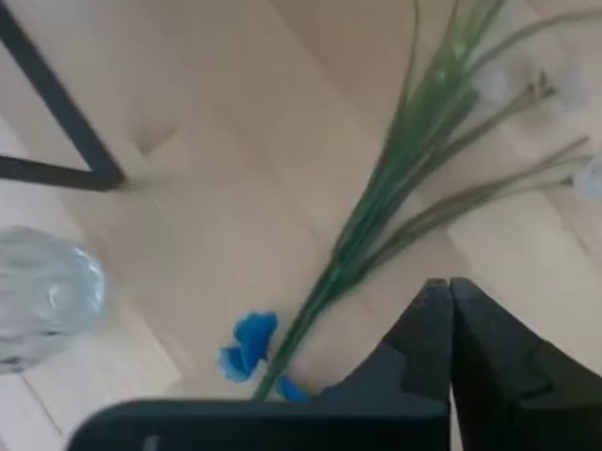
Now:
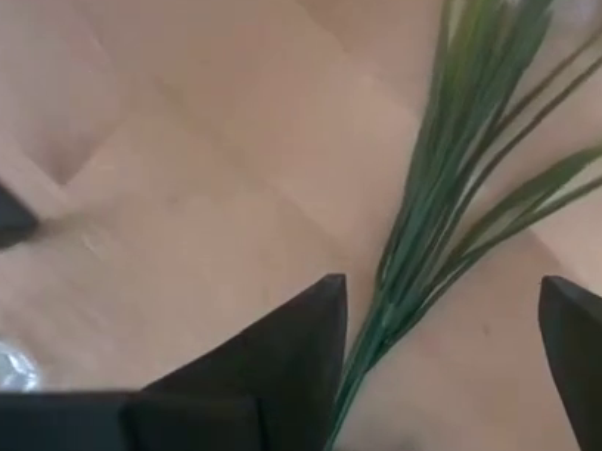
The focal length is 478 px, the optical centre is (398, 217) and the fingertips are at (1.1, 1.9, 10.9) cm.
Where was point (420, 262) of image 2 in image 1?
[364, 240]
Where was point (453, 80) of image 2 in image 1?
[406, 126]
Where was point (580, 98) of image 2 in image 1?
[493, 147]
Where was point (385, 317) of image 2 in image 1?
[334, 274]
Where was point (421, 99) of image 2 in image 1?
[384, 136]
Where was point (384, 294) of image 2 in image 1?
[335, 257]
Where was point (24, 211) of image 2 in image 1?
[115, 166]
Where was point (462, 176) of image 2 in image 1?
[403, 190]
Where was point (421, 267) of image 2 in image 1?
[364, 244]
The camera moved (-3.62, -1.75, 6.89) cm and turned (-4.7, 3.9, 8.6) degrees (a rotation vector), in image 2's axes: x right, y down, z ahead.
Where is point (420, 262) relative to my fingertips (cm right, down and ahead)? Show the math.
Same point in image 1: (364, 240)
Lens distortion: small
With the camera's turn undone = (364, 240) rotated by (4.7, -3.9, -8.6) degrees = (332, 208)
Disparity in x = 332 - 420 = -88 px
Pixels from centre = 332 - 398 = -66 px
Depth = (focal length × move right - pixels from centre × move ahead) / disparity = (478 × (-3.62) - (-66) × 6.89) / (-88) = (-1730.36 - (-454.74)) / (-88) = -1275.62 / (-88) = 14.5 cm
Right of the camera = (x - centre x) × depth / focal length = (420 - 398) × 14.5 / 478 = 0.7 cm
Down from the camera = (y - centre y) × depth / focal length = (262 - 217) × 14.5 / 478 = 1.4 cm
Offset = (right, down, depth) - fingertips = (0.7, 1.4, 14.5) - (1.1, 1.9, 10.9) = (-0.4, -0.5, 3.6) cm
Is that point where the fingertips would close? no
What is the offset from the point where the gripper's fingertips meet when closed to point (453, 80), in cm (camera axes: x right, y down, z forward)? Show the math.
Same point in image 1: (406, 126)
Lens distortion: small
With the camera's turn undone = (406, 126) rotated by (4.7, -3.9, -8.6) degrees = (356, 87)
Disparity in x = 356 - 453 = -97 px
Pixels from centre = 356 - 398 = -42 px
Depth = (focal length × move right - pixels from centre × move ahead) / disparity = (478 × (-3.62) - (-42) × 6.89) / (-97) = (-1730.36 - (-289.38)) / (-97) = -1440.98 / (-97) = 14.9 cm
Right of the camera = (x - centre x) × depth / focal length = (453 - 398) × 14.9 / 478 = 1.7 cm
Down from the camera = (y - centre y) × depth / focal length = (80 - 217) × 14.9 / 478 = -4.3 cm
Offset = (right, down, depth) - fingertips = (1.7, -4.3, 14.9) - (1.1, 1.9, 10.9) = (0.6, -6.2, 4.0) cm
Is that point where the fingertips would close? no
